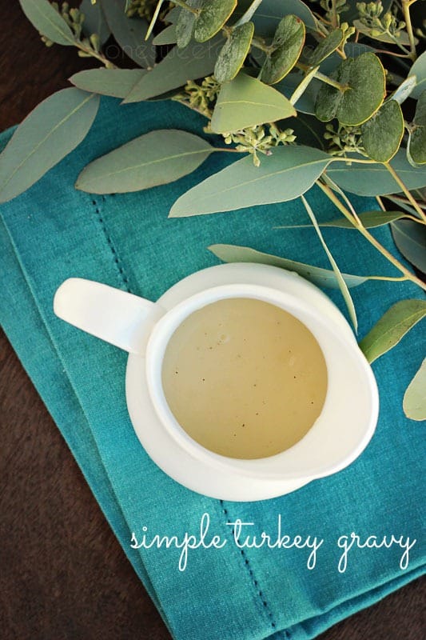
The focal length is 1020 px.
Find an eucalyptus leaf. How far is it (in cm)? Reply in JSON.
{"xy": [254, 182], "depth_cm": 46.7}
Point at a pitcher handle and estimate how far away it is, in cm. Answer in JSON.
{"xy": [107, 313], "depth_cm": 49.9}
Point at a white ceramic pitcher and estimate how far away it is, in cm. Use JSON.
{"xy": [152, 402], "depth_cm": 49.7}
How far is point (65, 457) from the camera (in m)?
0.607
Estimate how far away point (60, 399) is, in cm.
59.0
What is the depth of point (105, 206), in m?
0.578
